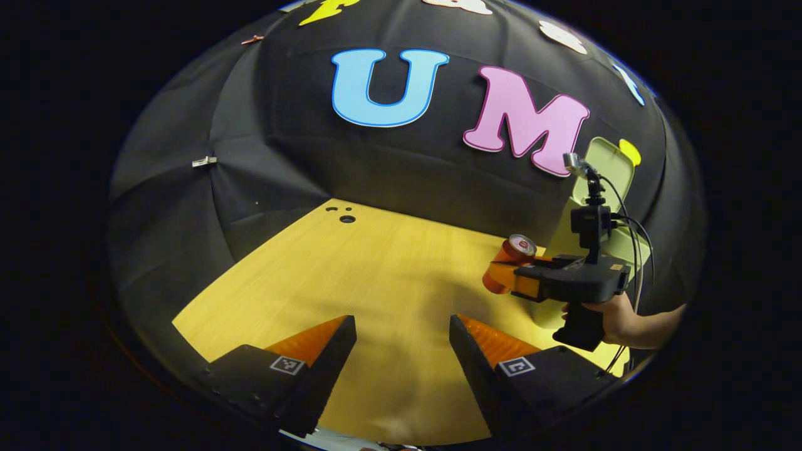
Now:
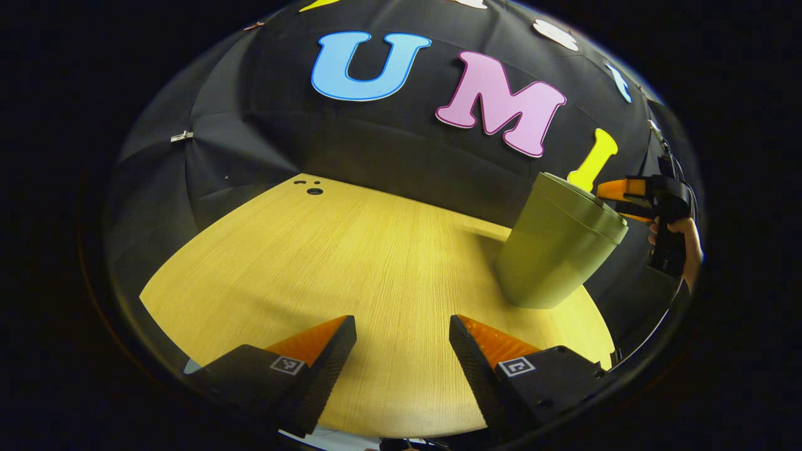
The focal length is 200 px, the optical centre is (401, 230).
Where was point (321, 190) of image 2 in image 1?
[353, 218]
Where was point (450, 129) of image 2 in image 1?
[479, 153]
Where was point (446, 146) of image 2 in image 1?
[476, 170]
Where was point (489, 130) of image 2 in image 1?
[517, 152]
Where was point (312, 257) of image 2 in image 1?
[349, 290]
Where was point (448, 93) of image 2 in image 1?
[473, 115]
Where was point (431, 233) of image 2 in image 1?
[464, 259]
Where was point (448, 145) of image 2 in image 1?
[478, 169]
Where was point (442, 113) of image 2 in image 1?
[470, 137]
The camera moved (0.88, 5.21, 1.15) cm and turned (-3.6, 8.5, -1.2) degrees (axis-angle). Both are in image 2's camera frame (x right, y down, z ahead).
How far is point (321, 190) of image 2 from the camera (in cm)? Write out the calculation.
In image 1: (353, 218)
Lens distortion: too large to triangulate
Depth by eye ≈ 60.8 cm
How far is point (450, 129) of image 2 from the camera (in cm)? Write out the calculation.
In image 1: (479, 153)
Lens distortion: too large to triangulate
Depth by eye ≈ 48.2 cm
